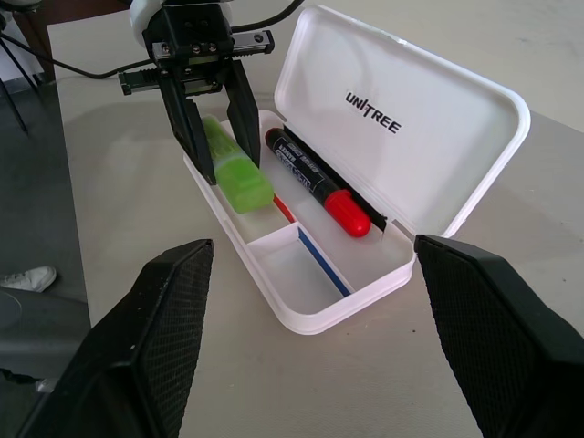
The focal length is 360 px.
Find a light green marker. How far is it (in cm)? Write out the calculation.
Position in the image: (244, 184)
Endpoints: (216, 174), (245, 154)
Size in the image = sqrt((245 - 216)^2 + (174 - 154)^2) = 35 px
True size: about 2.3 cm
Distance = focal length * true size / size in the image = 360 * 2.3 / 35 = 23.7 cm
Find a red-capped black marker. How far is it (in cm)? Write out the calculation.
Position in the image: (338, 201)
Endpoints: (308, 190), (325, 175)
Size in the image = sqrt((325 - 308)^2 + (190 - 175)^2) = 23 px
True size: about 1.6 cm
Distance = focal length * true size / size in the image = 360 * 1.6 / 23 = 25.0 cm
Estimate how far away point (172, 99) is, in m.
0.223
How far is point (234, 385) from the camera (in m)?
0.179
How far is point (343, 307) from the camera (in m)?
0.188
